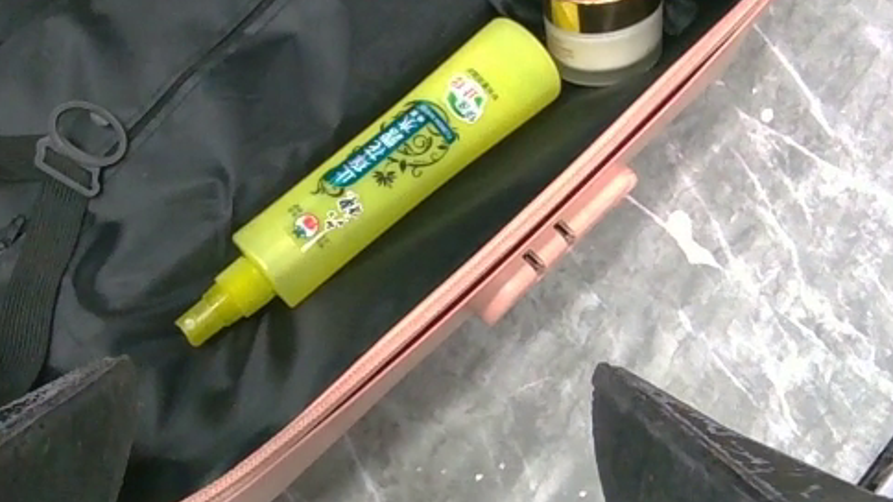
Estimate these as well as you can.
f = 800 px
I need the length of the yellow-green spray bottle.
approximately 212 millimetres
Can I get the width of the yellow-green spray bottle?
approximately 42 millimetres
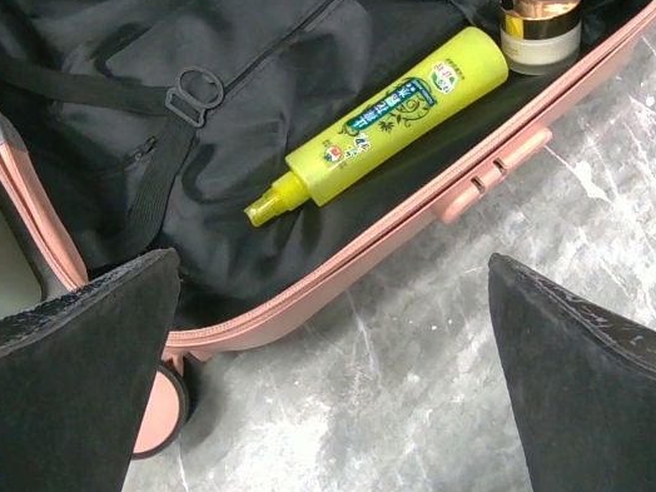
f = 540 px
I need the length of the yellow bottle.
approximately 212 millimetres
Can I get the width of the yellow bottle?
approximately 42 millimetres
